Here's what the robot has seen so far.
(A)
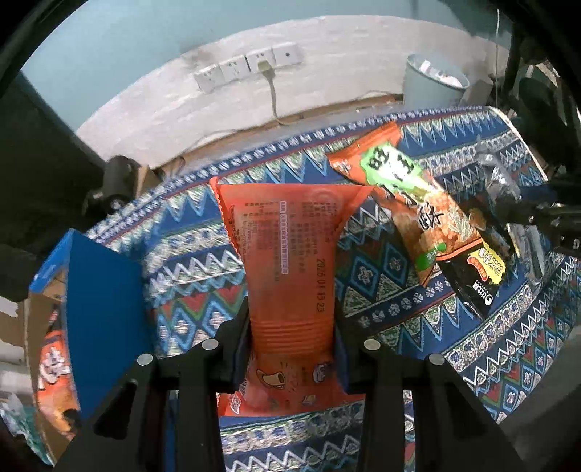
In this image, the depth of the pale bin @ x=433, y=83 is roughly 43.8 cm.
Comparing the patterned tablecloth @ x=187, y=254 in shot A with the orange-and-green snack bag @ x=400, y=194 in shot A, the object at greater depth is the patterned tablecloth.
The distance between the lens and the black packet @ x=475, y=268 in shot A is 15.9 cm.
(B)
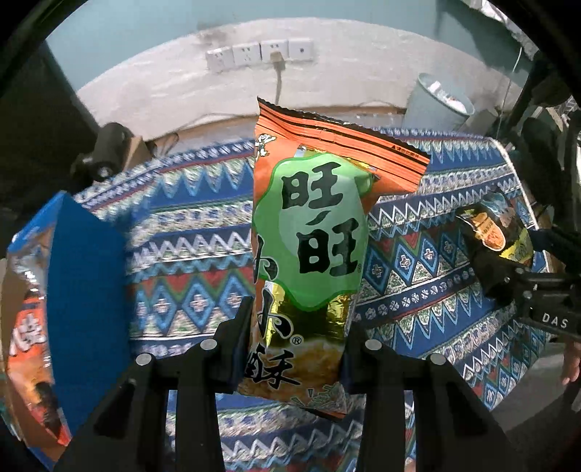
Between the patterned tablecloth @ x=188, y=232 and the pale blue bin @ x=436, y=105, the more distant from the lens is the pale blue bin.
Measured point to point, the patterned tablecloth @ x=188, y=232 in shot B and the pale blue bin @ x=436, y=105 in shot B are 76.8 cm apart.
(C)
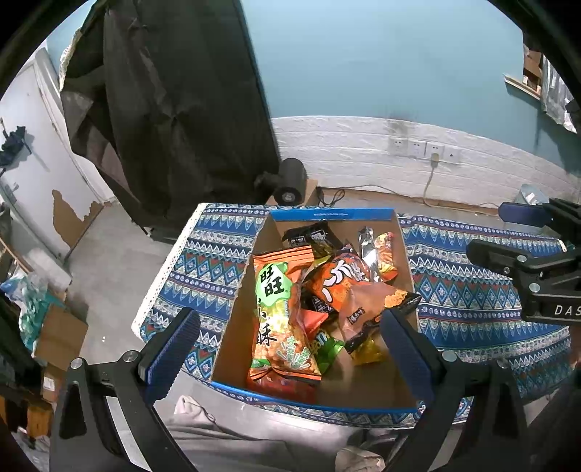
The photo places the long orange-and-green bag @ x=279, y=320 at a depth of 20.9 cm.
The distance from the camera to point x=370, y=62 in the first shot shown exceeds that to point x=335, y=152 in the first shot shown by 36.1 cm.
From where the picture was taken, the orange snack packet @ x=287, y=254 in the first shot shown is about 9.3 cm away.
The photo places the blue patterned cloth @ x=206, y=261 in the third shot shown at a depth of 49.2 cm.
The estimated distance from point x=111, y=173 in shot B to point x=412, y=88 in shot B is 117.9 cm.
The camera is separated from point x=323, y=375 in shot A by 9.0 cm.
